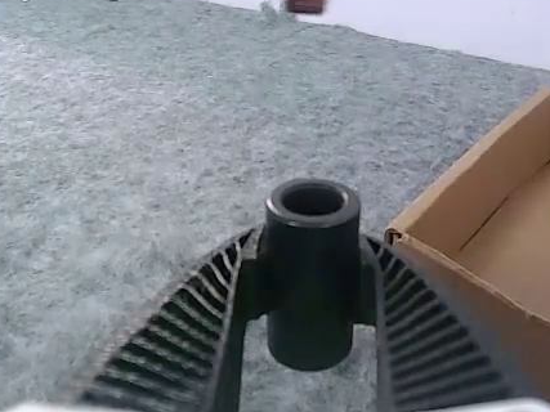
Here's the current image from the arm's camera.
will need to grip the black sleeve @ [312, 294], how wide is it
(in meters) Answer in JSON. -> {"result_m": 0.019}
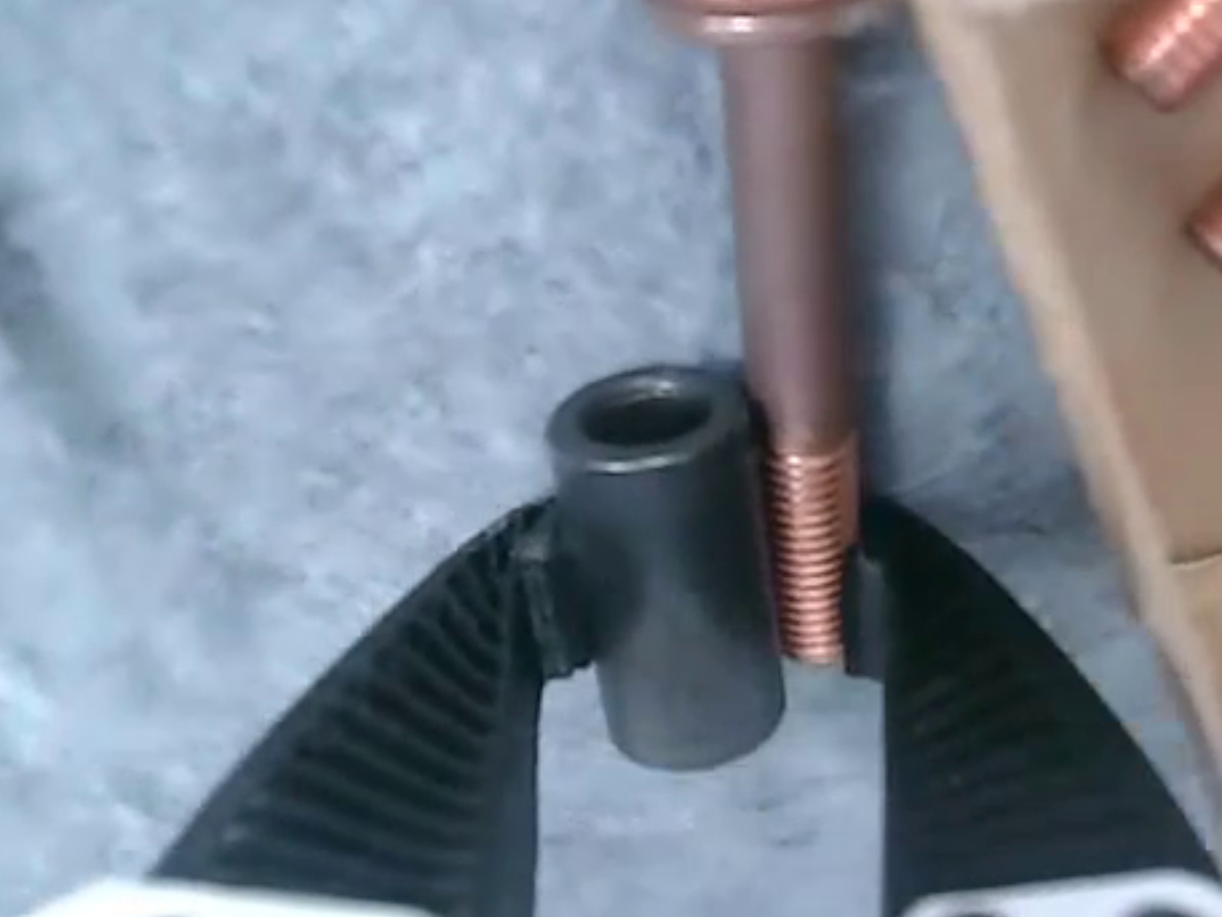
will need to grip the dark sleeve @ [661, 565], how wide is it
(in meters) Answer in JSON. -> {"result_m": 0.020}
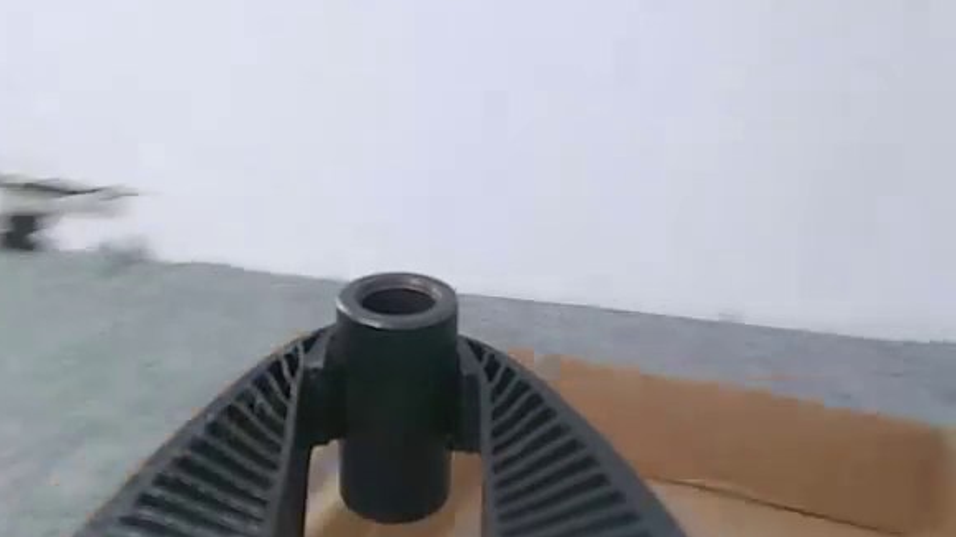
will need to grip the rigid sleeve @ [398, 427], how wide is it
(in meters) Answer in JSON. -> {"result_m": 0.018}
